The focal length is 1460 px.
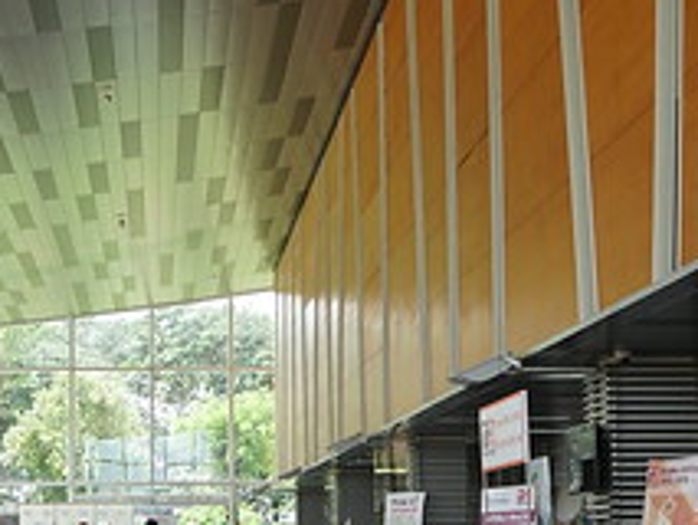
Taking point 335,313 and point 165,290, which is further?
point 165,290

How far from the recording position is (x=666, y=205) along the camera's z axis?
6.86 m

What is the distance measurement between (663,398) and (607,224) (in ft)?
6.65

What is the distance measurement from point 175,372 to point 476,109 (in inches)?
844

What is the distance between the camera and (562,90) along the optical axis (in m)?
8.46

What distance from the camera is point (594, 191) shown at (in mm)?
7910

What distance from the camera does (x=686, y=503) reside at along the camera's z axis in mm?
6797

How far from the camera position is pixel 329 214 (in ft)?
66.2

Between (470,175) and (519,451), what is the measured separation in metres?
3.03

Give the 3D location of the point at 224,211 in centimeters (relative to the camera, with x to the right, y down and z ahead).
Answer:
(-205, -83, 2401)

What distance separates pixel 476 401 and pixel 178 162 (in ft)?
29.2

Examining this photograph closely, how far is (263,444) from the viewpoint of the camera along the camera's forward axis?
31.4 metres

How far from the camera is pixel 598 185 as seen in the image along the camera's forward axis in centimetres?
785

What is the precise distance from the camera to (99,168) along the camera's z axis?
19.7 meters

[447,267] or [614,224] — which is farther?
[447,267]

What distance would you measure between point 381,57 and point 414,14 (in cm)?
195

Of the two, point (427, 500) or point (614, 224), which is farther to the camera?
point (427, 500)

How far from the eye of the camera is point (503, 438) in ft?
28.4

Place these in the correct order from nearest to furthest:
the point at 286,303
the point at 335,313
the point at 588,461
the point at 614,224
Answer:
the point at 614,224, the point at 588,461, the point at 335,313, the point at 286,303

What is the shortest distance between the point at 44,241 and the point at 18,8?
10.6 m

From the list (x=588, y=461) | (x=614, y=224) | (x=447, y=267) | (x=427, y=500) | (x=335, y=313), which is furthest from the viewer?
(x=335, y=313)

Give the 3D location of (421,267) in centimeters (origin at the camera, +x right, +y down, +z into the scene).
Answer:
(61, 5, 1294)

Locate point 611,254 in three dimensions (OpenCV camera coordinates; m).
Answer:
(1.31, -0.03, 7.61)
